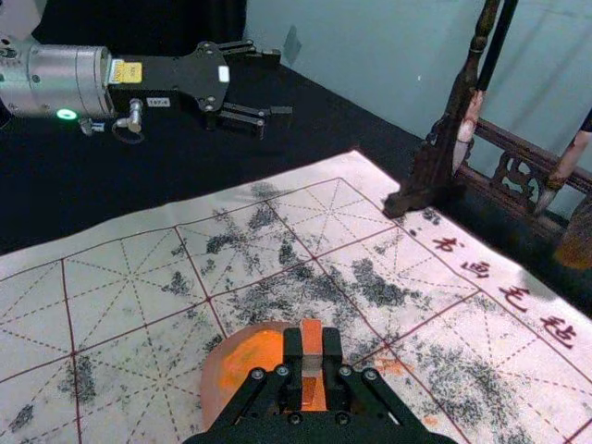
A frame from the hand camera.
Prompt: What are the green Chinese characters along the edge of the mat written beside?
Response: The characters are dark red, not green; they're beside the grid.

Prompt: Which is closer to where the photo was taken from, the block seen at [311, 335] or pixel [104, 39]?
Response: block seen at [311, 335]

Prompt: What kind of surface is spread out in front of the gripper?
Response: A white calligraphy felt mat with a grid

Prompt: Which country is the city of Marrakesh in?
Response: Morocco

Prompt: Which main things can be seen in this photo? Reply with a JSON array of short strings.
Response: ["robot arm with gripper", "black gripper in the foreground", "orange-ended block", "round dish with orange inside", "gridded mat", "dark carved wooden stand", "hanging brushes"]

